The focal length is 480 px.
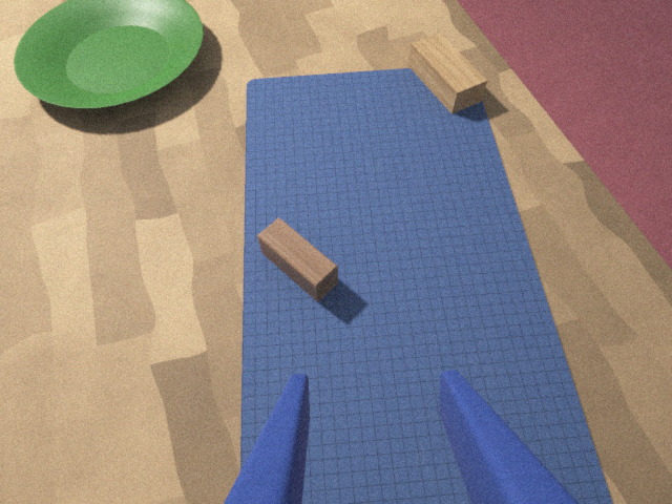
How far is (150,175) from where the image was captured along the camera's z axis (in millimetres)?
414

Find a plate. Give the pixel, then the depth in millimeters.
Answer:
(106, 50), 490 millimeters

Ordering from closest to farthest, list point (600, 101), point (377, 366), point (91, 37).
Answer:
1. point (377, 366)
2. point (91, 37)
3. point (600, 101)

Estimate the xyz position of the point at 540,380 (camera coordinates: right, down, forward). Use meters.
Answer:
(0.137, 0.086, 0.321)

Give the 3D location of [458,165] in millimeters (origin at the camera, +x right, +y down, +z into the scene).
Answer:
(105, -74, 412)

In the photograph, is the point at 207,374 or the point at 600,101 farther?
the point at 600,101

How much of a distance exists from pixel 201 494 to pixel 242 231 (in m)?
0.19

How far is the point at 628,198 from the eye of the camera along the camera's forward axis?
122.3 cm

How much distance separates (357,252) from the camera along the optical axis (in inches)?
14.63

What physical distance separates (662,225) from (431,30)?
0.99 meters

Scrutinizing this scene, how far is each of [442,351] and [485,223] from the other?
0.375ft

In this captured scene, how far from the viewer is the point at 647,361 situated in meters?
0.33

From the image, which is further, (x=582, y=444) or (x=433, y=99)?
(x=433, y=99)

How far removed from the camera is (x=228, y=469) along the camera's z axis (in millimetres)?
298

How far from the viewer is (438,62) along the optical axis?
1.444 feet

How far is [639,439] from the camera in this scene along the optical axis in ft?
0.99

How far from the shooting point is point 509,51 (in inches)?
59.28

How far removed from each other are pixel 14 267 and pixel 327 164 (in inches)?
10.27

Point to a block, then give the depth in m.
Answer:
(298, 259), 0.337 m
